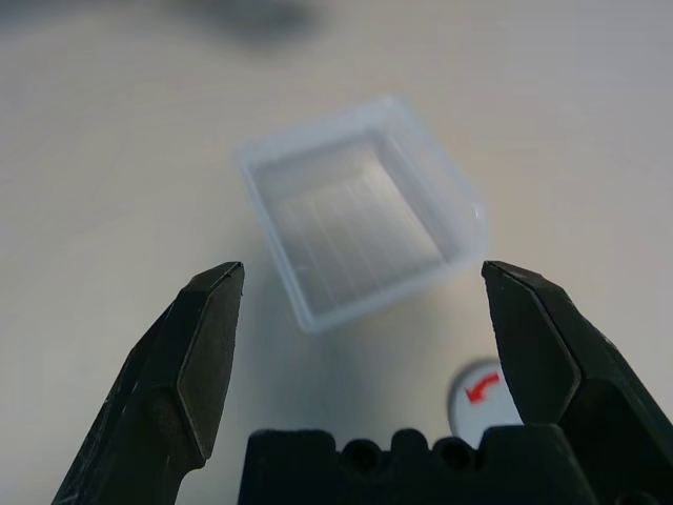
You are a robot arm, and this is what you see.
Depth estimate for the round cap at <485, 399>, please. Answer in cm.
19.5 centimetres, roughly.

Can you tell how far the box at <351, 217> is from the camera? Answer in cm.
About 25.3 centimetres from the camera.

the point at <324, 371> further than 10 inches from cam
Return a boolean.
False

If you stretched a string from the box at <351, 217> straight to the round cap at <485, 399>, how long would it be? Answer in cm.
They're about 12.4 centimetres apart.

